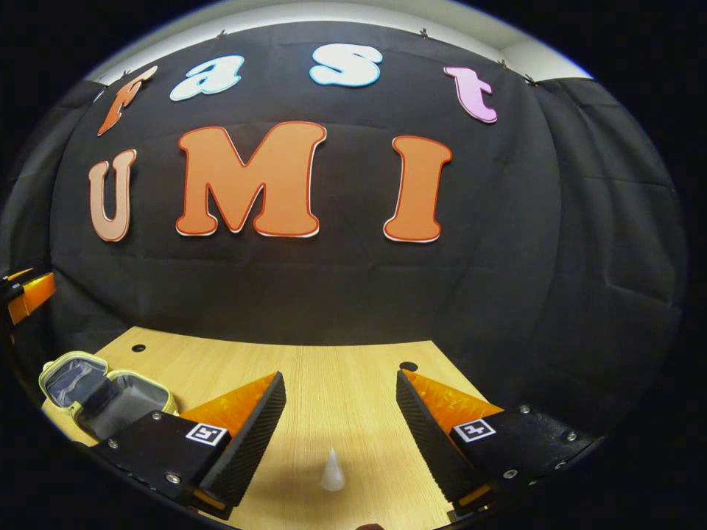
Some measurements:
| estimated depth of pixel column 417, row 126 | 47.6 cm. |
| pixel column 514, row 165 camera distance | 54.9 cm. |
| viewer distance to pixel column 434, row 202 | 55.4 cm. |
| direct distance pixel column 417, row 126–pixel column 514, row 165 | 35.4 cm. |
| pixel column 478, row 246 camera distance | 62.8 cm. |
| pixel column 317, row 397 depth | 45.2 cm. |
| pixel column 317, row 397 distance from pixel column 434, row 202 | 60.1 cm. |
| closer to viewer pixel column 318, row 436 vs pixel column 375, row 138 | Pixel column 318, row 436. |
